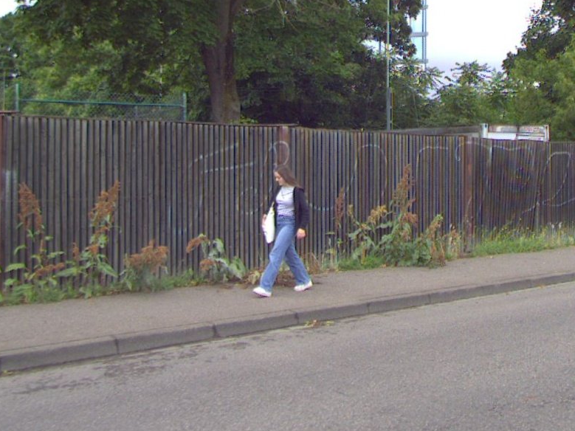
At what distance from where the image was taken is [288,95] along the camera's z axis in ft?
117

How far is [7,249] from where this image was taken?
855cm

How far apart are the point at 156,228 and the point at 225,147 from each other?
145 centimetres

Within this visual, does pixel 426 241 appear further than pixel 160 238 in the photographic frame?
Yes

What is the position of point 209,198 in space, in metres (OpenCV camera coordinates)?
(-1.07, -0.22, 10.06)

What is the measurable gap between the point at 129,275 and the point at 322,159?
354 cm

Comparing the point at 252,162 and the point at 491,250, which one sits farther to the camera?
the point at 491,250

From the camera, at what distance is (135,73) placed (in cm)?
2155

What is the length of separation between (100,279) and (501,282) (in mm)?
5255

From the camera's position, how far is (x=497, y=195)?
13472 millimetres

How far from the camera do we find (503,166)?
13460 mm

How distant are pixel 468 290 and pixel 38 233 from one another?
526cm

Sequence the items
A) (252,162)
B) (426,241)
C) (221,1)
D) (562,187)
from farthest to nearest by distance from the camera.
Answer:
(221,1) > (562,187) > (426,241) > (252,162)

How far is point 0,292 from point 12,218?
811 mm

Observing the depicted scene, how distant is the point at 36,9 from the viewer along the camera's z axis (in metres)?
17.1

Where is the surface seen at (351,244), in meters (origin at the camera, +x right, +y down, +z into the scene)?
(0.99, 0.42, 11.10)

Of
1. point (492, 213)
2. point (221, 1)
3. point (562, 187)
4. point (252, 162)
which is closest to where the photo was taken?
point (252, 162)

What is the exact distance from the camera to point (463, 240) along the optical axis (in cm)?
1282

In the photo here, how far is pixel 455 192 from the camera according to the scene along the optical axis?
41.9 ft

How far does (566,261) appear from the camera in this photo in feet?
35.7

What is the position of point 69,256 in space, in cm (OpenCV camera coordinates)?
(-252, 45, 864)

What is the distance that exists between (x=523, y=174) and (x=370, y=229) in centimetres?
392

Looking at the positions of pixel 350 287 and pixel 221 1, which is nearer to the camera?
pixel 350 287
